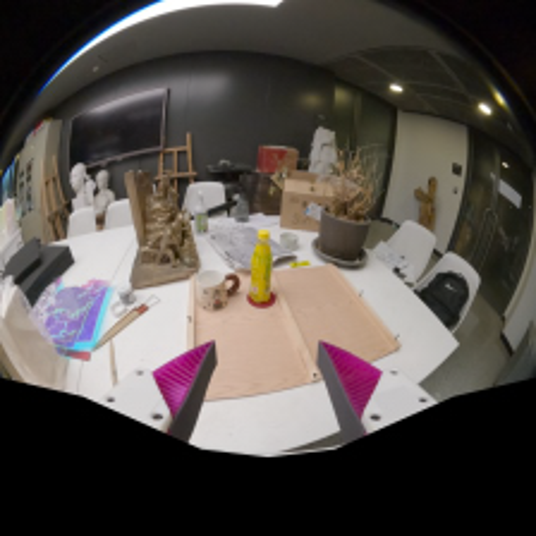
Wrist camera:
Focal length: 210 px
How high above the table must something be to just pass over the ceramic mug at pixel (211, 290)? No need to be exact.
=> 0.09m.
